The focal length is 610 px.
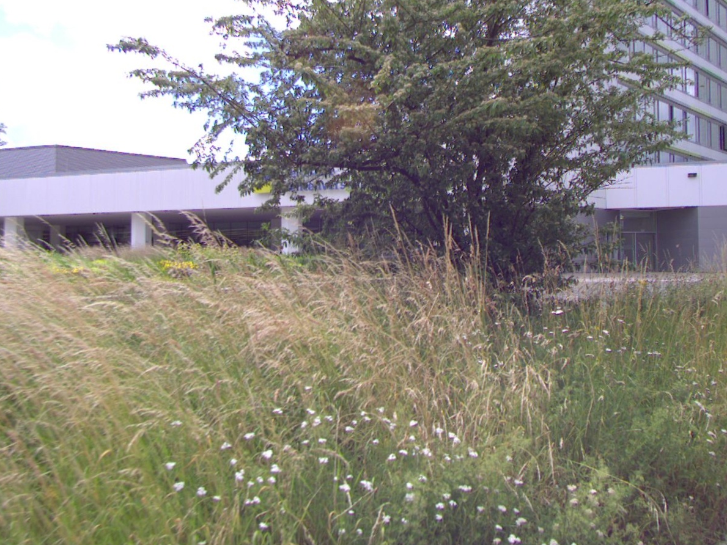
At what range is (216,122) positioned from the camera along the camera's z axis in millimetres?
7688

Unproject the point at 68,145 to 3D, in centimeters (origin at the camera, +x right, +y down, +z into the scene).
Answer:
(-2362, -980, 4811)

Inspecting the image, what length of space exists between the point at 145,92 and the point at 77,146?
47254 mm

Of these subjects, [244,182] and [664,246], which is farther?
[664,246]

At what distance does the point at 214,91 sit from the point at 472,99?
115 inches

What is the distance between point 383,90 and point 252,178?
4.30 metres

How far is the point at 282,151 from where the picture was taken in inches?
298

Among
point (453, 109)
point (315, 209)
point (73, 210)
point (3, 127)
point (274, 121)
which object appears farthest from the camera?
point (73, 210)

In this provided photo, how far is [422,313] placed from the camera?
498 cm

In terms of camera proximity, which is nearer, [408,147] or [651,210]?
[408,147]

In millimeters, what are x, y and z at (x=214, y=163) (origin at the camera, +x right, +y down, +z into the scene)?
(-1963, -1388, 7924)

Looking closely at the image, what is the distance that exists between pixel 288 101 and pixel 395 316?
314cm

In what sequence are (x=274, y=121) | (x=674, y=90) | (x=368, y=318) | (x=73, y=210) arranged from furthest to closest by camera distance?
(x=674, y=90)
(x=73, y=210)
(x=274, y=121)
(x=368, y=318)

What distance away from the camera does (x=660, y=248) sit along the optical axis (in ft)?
119

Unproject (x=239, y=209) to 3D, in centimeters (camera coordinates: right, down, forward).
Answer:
(-737, -359, 3592)

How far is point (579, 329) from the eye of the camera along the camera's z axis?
623 cm

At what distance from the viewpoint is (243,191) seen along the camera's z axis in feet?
26.9

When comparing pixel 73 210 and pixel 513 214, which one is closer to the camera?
pixel 513 214

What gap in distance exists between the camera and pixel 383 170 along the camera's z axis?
707cm

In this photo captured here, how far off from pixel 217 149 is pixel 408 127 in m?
3.46

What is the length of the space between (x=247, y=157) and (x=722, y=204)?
32542mm

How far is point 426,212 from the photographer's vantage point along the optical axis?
843cm

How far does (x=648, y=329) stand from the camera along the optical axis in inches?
256
